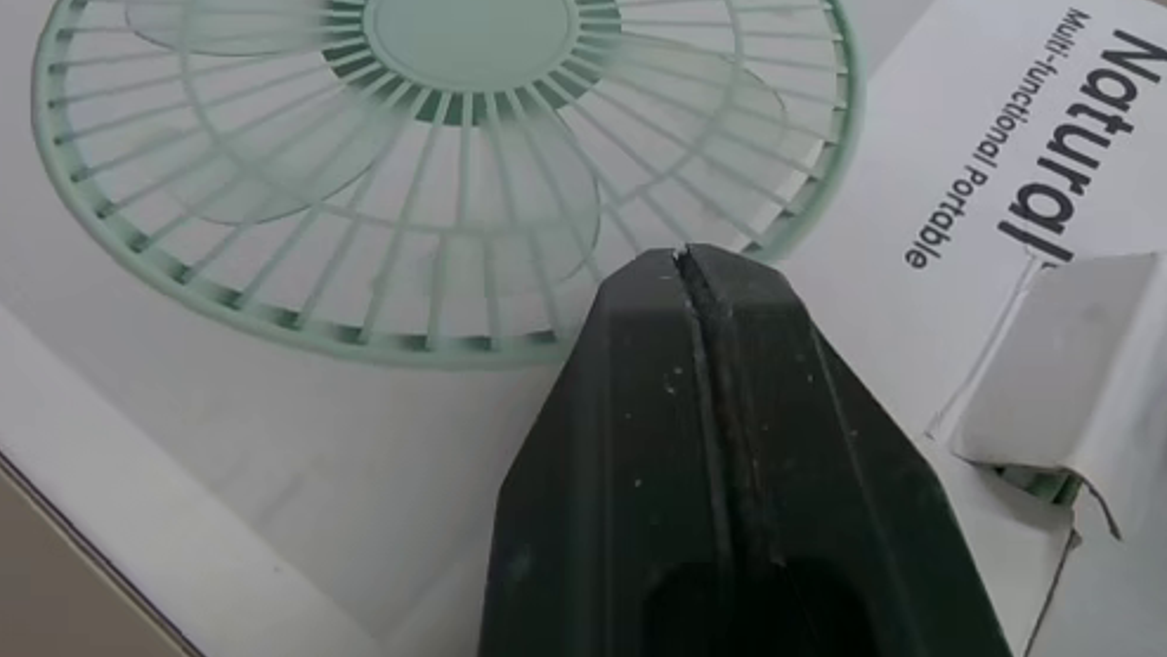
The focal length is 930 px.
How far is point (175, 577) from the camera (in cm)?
8.4
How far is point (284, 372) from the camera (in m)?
0.096
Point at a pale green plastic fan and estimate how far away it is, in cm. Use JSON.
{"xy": [386, 86], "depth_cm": 12.0}
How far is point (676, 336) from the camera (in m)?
0.082
